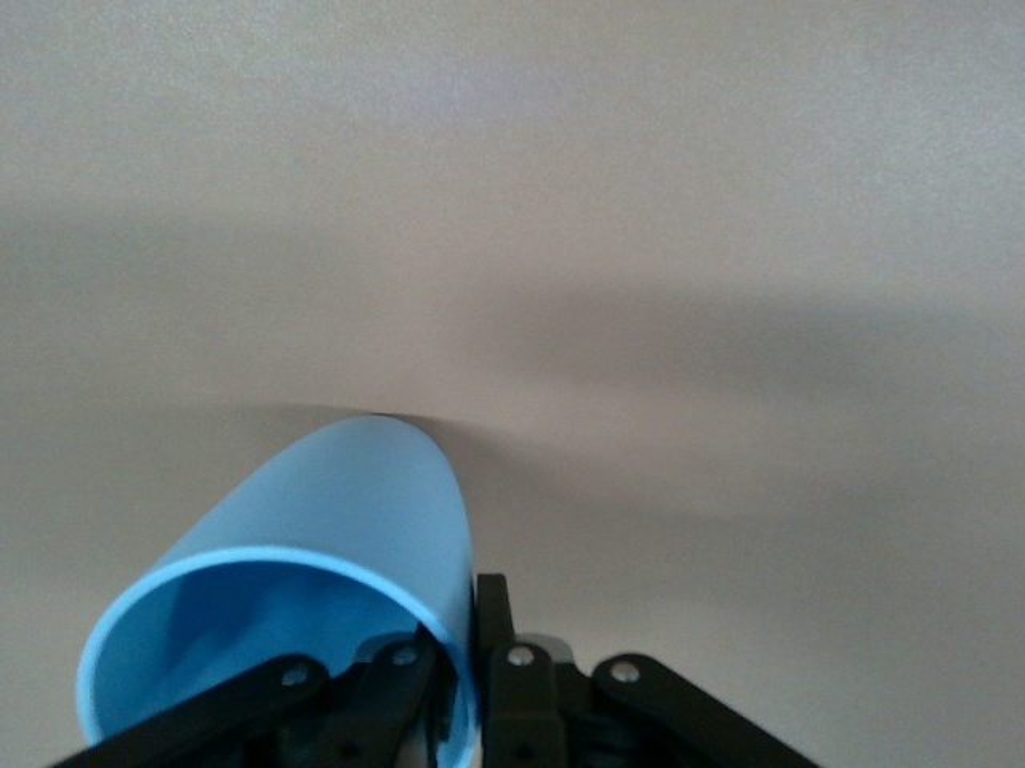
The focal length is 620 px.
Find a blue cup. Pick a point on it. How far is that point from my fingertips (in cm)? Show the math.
Where the fingertips would meet: pixel (475, 611), depth ~ 16.4 cm
Blue cup: pixel (337, 551), depth ~ 12.9 cm
Ahead = object depth - fingertip depth = 12.9 - 16.4 = -3.5 cm
Right of the fingertips ~ -2.7 cm
Down from the fingertips ~ -2.5 cm
Straight-line distance = sqrt(ahead**2 + right**2 + down**2) = sqrt((-3.5)**2 + (-2.7)**2 + (-2.5)**2) = 5.1 cm
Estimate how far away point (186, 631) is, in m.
0.169
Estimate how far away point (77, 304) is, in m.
0.202
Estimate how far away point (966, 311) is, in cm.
19.9
